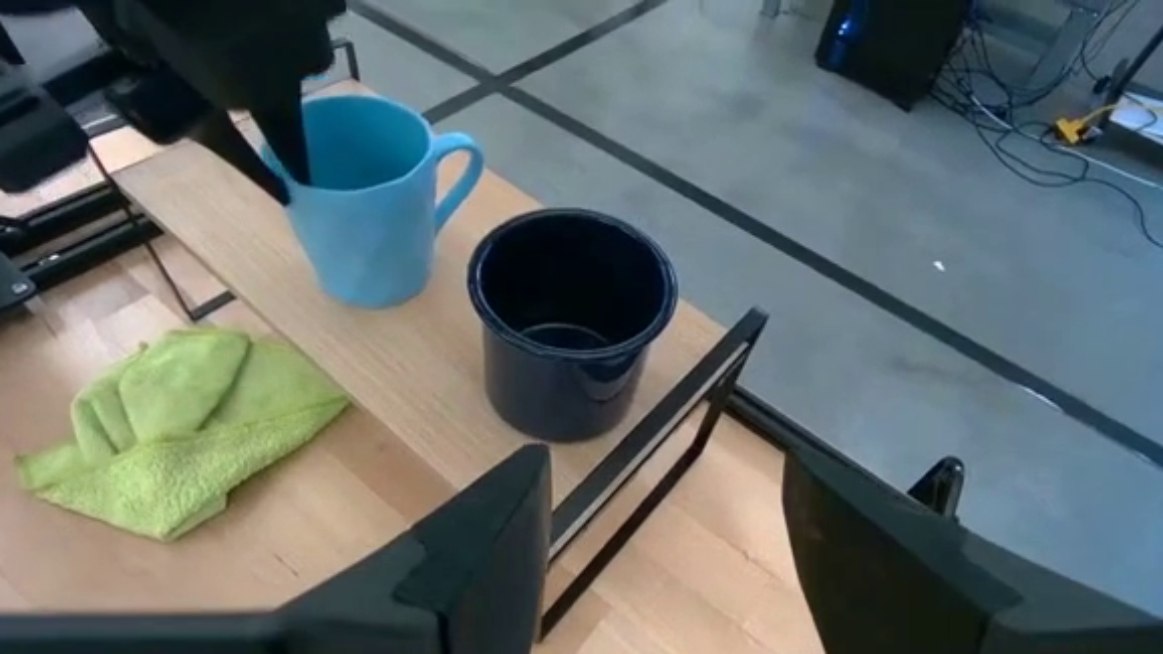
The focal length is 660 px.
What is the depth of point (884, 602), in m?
0.076
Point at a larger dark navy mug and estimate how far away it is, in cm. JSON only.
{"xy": [570, 320], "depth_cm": 39.3}
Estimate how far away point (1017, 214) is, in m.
2.259
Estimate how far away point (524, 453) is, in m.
0.101
